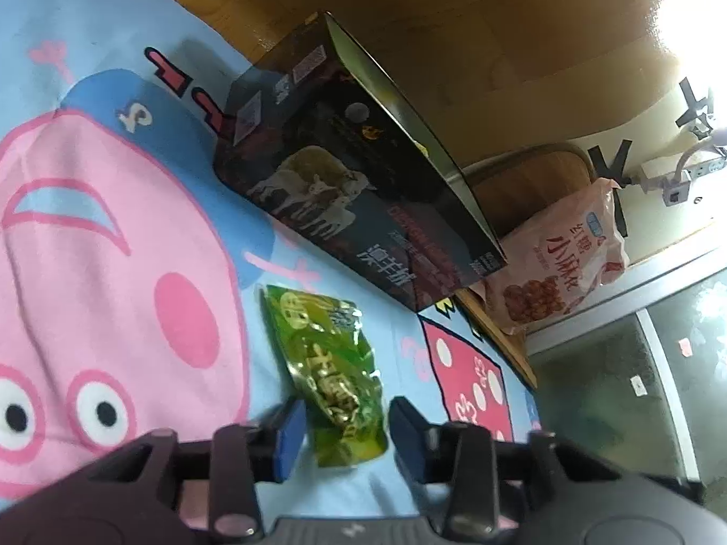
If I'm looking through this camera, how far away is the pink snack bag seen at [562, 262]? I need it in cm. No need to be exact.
I'd estimate 43 cm.

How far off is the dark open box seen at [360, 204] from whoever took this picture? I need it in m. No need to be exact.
Estimated at 0.20 m.

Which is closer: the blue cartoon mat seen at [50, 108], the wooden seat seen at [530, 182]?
The blue cartoon mat, I think.

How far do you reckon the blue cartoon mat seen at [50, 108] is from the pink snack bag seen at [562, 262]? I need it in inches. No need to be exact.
20 in or so.

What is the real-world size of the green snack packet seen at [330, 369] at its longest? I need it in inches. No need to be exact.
Roughly 3 in at its longest.

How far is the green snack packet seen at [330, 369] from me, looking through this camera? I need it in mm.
Maybe 163 mm.

